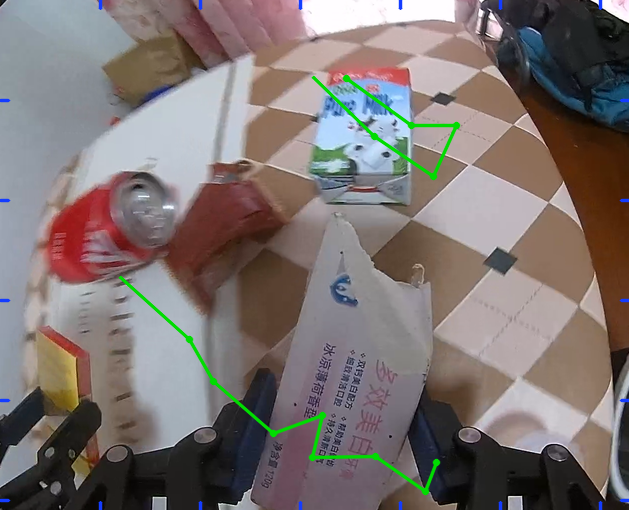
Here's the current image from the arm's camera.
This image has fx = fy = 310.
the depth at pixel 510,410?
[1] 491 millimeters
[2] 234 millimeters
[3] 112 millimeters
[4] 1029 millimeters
3
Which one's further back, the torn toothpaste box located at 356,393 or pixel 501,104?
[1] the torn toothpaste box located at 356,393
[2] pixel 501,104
2
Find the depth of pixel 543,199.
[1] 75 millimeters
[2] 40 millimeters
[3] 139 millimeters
3
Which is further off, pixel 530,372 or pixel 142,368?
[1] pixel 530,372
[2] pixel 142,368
2
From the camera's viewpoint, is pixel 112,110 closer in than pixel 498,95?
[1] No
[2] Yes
1
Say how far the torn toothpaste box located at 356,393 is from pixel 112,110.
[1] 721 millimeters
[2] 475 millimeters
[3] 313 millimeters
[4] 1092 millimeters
4
